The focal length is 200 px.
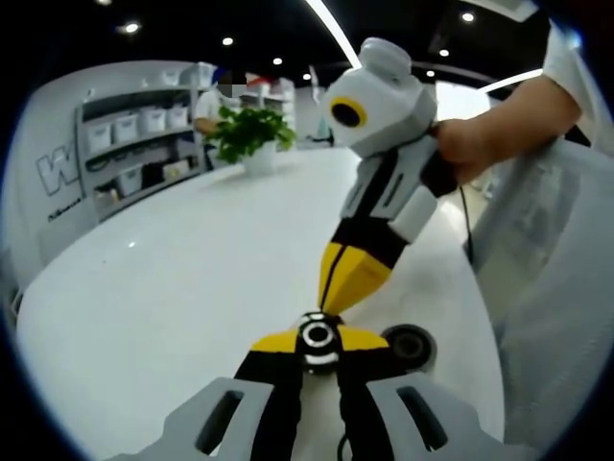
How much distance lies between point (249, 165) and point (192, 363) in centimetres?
73.7

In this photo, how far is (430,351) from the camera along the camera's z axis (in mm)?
94

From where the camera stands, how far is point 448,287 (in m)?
0.166

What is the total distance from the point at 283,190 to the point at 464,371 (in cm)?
50.3

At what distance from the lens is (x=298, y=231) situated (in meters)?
0.296

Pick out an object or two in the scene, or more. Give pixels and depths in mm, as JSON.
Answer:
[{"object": "wheel", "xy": [318, 336], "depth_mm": 120}]

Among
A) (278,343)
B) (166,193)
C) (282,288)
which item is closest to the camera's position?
(278,343)

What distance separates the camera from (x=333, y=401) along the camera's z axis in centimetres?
9.2

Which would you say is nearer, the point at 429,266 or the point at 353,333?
the point at 353,333

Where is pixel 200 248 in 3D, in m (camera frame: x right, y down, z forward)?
(-0.171, 0.019, 0.273)

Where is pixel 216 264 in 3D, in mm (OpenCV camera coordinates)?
(-121, 36, 233)

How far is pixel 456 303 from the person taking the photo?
0.482ft

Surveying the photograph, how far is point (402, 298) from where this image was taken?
165 millimetres

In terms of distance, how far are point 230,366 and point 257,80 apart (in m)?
4.395

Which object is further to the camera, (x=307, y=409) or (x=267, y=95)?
(x=267, y=95)

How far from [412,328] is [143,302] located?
0.881 feet

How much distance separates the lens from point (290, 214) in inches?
14.15

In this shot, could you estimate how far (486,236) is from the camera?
7.69 inches
